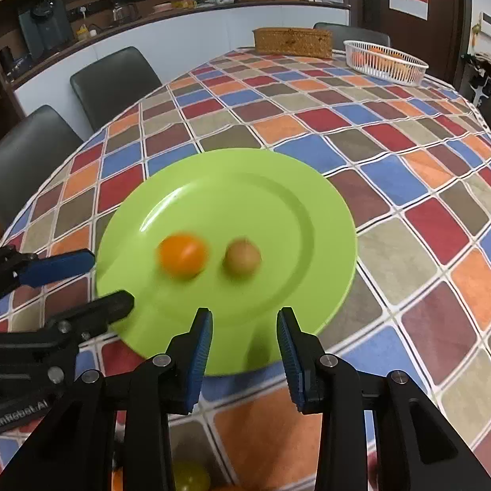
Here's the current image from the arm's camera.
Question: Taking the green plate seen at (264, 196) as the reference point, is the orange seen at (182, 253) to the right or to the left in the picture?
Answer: Left.

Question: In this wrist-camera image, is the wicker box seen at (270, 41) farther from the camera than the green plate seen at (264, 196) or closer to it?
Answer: Farther.

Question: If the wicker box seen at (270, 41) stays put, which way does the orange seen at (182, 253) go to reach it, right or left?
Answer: Right.

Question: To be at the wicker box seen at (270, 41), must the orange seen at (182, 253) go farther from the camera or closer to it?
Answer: Farther.

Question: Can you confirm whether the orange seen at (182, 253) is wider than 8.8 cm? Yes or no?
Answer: No.

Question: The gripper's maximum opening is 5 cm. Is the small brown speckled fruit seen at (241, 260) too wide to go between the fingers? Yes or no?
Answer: No.

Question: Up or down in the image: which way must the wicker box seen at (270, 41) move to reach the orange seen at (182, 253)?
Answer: Down.

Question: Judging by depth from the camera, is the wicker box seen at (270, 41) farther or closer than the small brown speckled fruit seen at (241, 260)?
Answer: Farther.

